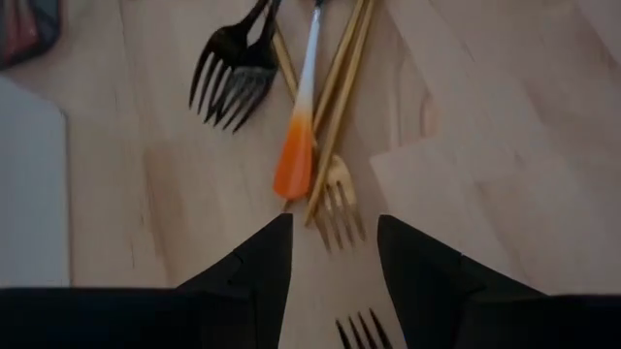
Operator: Give the end-effector-frame move to the black fork at pixel <227, 44>, all three parts. In centimeters, please.
Robot: left by 6.5 cm; up by 6.8 cm; forward by 12.1 cm
Operator: Suppose you drive the end effector forward by 10 cm. Would you still come up short of the gold fork at pixel <343, 209>?
Robot: nope
Operator: how much to nudge the hand left or right for the gold fork at pixel <343, 209>
In centimeters, please.
Robot: right by 0.7 cm
